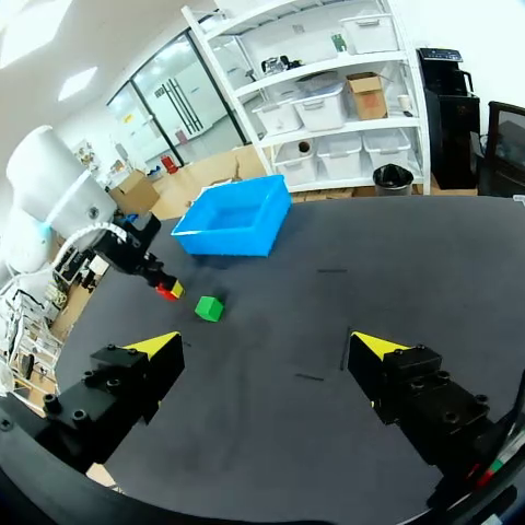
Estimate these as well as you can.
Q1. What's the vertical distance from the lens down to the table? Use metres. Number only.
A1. 0.275

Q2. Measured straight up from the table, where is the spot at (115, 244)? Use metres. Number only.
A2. 0.182

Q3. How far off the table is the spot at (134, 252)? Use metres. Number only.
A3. 0.150

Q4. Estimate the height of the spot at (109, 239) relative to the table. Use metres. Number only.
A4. 0.194

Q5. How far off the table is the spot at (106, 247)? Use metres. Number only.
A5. 0.189

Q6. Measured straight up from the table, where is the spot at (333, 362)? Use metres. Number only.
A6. 0.000

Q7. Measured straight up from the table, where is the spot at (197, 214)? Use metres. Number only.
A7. 0.051

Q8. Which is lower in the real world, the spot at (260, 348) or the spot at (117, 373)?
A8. spot at (260, 348)

